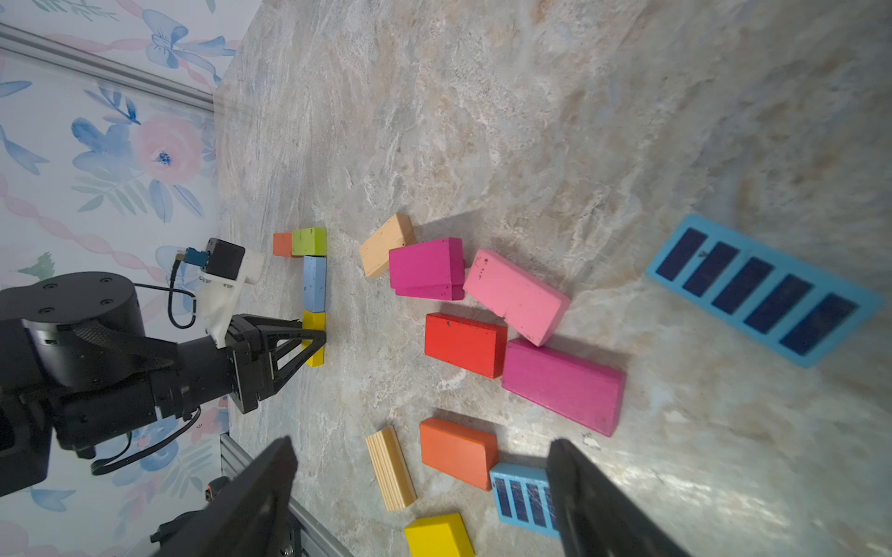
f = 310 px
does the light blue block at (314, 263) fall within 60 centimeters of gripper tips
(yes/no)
yes
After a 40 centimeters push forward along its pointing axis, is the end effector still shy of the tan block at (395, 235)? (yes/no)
no
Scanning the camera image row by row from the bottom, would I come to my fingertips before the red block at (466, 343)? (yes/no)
yes
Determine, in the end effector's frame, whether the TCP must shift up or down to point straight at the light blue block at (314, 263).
down
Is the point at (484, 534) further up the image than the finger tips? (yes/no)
no
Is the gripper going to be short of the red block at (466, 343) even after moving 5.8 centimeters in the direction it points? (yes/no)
yes
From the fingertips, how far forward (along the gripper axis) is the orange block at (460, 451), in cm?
8.2 centimeters
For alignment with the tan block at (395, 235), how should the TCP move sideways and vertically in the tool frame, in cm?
left: 2.9 centimeters and up: 0.2 centimeters
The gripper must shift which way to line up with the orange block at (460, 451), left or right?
right
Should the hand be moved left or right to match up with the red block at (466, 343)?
right
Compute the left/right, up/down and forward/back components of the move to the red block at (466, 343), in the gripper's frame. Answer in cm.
right: 2.5 centimeters, down: 4.4 centimeters and forward: 11.0 centimeters
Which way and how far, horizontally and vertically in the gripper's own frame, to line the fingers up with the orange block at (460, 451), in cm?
right: 2.2 centimeters and down: 11.0 centimeters
